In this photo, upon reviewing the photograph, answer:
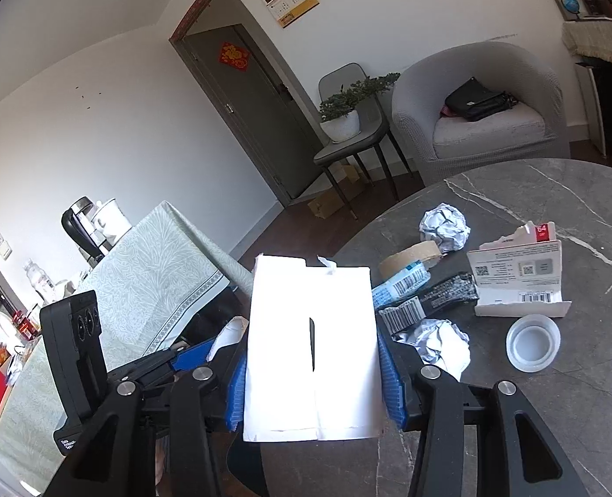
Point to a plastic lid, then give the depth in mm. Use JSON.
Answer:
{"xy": [533, 343], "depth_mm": 122}

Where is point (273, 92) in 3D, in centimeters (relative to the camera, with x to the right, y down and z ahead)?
(-34.8, -162.5, 244.1)

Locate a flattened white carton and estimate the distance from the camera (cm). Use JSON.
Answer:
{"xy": [311, 350], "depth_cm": 9.6}

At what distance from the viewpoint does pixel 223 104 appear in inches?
81.71

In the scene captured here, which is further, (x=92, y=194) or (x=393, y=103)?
(x=92, y=194)

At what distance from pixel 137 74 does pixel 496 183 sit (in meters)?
2.48

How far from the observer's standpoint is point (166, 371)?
19.5 centimetres

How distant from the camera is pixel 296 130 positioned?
2.64 meters

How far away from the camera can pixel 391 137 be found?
4.791 feet

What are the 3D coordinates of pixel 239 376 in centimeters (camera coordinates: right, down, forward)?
(-2.3, 4.3, 8.1)

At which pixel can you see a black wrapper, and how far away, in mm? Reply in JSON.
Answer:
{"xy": [439, 295], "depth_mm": 153}

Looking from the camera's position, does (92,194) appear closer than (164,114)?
Yes

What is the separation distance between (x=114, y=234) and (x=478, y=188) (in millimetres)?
761

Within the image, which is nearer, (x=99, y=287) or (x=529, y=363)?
(x=529, y=363)

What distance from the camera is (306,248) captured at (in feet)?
5.39

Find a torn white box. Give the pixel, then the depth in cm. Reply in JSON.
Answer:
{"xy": [519, 280], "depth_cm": 15.2}

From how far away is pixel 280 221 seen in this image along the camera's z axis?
232.7 centimetres

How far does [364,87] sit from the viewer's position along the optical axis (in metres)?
1.24

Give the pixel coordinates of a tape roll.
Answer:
[408,258]

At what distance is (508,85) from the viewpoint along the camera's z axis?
0.75 m

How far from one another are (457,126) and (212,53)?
2.29 m

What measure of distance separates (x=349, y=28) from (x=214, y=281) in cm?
154.5
